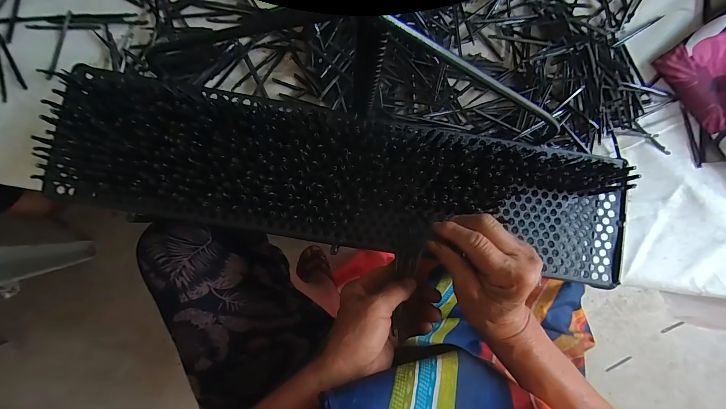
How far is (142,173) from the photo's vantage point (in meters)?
0.284

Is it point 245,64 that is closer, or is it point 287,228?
point 287,228

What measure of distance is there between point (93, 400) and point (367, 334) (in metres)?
1.202

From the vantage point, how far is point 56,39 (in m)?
0.392

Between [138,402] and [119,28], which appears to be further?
[138,402]

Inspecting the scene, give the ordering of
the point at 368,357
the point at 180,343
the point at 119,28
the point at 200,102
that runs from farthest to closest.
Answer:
the point at 119,28 > the point at 180,343 > the point at 200,102 > the point at 368,357

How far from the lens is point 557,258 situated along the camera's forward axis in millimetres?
336

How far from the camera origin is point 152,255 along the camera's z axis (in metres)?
0.364

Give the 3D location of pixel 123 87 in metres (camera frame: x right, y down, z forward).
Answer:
(-0.228, -0.111, 0.292)

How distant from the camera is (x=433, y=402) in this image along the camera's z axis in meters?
0.232

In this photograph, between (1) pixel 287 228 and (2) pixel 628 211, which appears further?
(2) pixel 628 211

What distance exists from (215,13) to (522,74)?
41.8 cm

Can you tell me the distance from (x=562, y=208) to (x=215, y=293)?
16.06 inches

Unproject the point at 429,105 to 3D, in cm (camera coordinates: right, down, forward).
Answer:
(8.9, -13.2, 41.0)

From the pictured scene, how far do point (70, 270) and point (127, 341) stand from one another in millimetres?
294

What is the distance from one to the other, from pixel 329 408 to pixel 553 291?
14.55 inches

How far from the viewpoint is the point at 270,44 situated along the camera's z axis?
40.6 cm

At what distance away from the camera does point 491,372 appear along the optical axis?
0.278 metres

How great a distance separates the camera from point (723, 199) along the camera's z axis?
0.428 meters

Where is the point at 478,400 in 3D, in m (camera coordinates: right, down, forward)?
(0.094, 0.159, 0.250)

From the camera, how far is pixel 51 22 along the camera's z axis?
0.395 metres

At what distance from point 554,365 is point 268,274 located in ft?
1.073

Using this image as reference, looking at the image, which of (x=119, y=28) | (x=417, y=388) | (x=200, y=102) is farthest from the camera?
(x=119, y=28)
